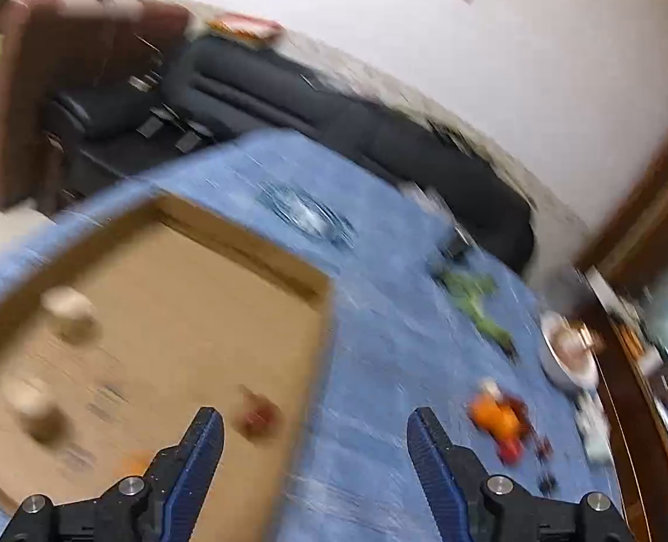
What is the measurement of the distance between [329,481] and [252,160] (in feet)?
1.61

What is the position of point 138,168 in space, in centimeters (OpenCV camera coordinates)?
(-63.5, -36.1, 103.1)

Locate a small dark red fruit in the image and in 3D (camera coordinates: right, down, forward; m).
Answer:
(260, 417), at (-0.048, 0.096, 0.219)

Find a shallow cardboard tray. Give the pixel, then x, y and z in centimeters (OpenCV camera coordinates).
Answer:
(312, 301), at (-2.1, 3.0, 35.5)

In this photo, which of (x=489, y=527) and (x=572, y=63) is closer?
(x=489, y=527)

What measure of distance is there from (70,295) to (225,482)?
165mm

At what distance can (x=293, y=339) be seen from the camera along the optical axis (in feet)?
1.02

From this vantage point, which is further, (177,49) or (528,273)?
(528,273)

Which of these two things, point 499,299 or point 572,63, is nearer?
point 499,299

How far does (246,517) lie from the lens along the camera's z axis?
0.554 feet

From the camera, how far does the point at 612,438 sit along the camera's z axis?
66.7 centimetres

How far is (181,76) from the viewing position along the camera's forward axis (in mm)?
1338

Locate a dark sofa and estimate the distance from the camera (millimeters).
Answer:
(330, 108), 1350 millimeters

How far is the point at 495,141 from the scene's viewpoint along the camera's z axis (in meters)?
1.49

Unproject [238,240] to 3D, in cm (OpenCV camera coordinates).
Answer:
(-9.2, -3.1, 34.1)

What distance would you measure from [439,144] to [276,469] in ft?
4.85

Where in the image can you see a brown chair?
(44, 67)

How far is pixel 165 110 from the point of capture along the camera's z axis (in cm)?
126.8

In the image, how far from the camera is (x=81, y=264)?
0.24 m

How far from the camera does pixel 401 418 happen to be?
307mm

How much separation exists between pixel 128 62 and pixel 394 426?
5.582 feet
